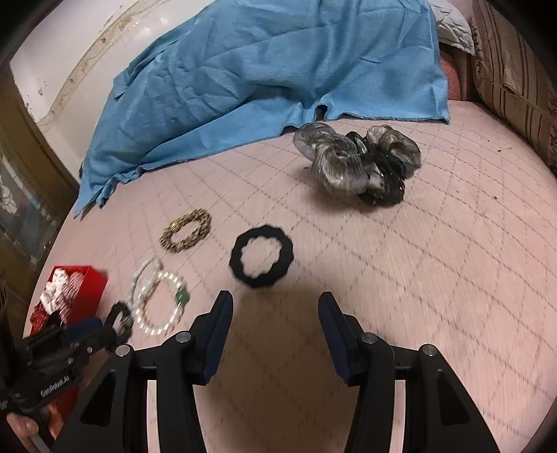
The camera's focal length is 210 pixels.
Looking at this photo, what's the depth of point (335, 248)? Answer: About 0.157 m
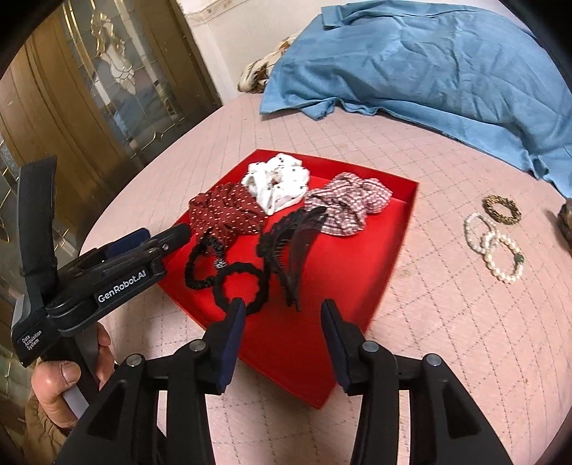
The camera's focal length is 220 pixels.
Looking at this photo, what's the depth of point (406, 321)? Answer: About 0.157 m
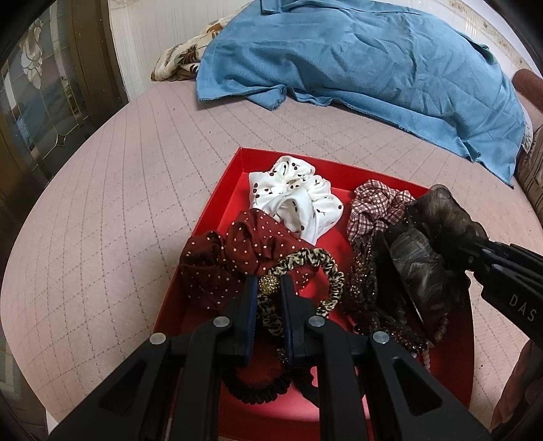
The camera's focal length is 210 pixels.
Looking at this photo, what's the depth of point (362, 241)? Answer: About 0.155 m
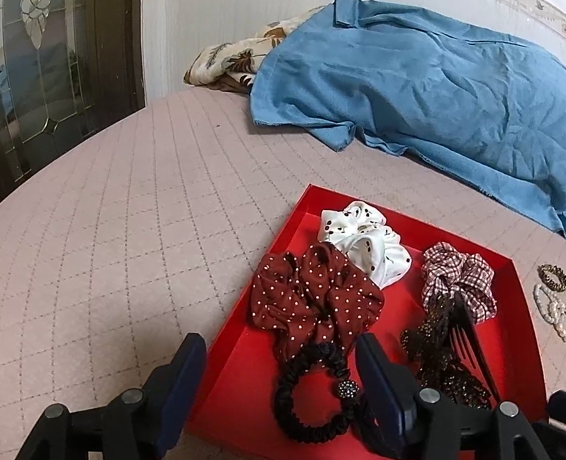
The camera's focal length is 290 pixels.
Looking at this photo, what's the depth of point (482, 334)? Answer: About 0.196 m
